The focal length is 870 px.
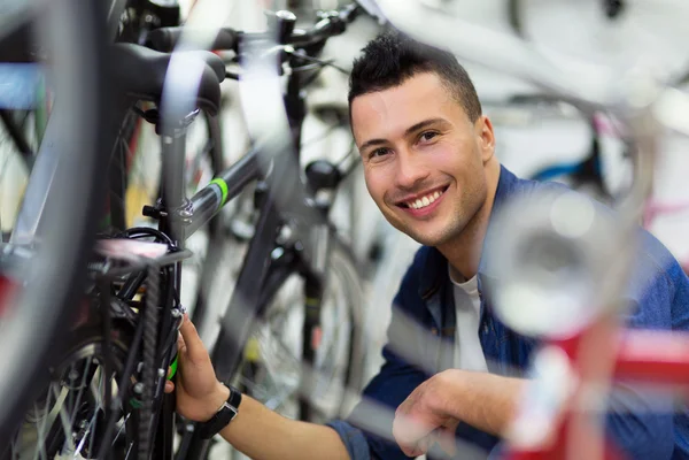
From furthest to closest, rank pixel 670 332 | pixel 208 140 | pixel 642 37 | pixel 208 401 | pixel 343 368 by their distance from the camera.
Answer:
pixel 642 37 > pixel 343 368 > pixel 208 140 > pixel 208 401 > pixel 670 332

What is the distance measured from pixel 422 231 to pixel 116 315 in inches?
20.0

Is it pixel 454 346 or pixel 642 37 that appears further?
pixel 642 37

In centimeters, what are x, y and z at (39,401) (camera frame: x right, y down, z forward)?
(-34, 19, 98)

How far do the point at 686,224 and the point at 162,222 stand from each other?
188 centimetres

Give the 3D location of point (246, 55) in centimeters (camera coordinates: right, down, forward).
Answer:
(-17, -30, 151)

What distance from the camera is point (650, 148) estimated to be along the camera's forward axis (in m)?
0.67

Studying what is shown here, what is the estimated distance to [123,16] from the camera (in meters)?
1.64

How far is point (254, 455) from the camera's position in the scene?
1396 mm

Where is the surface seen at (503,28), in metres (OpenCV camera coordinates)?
(0.51, -0.65, 2.78)

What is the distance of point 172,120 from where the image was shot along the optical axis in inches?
44.3

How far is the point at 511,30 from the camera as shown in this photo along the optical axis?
278 cm

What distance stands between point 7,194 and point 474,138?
0.87 meters

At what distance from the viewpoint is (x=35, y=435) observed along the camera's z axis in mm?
1040

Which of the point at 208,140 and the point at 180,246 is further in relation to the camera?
the point at 208,140

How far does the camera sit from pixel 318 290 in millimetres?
2088

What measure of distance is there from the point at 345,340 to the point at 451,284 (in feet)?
2.60

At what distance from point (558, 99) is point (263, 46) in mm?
887

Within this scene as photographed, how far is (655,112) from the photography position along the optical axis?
652 millimetres

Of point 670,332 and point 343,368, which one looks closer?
point 670,332

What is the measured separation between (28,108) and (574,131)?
1999 millimetres

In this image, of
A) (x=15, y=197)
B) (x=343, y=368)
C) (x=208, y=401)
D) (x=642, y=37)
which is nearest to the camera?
(x=208, y=401)

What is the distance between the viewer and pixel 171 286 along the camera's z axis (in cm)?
111
